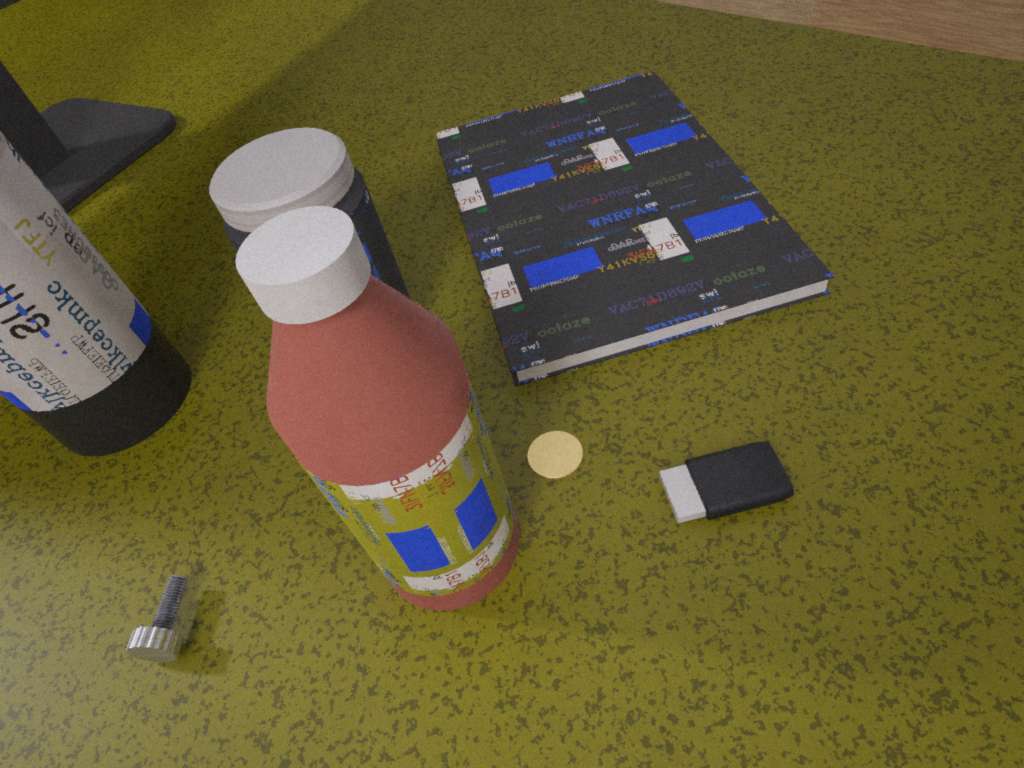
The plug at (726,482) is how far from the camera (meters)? roughly 0.274m
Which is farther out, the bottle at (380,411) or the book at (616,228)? the book
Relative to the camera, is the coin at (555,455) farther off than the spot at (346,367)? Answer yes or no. yes
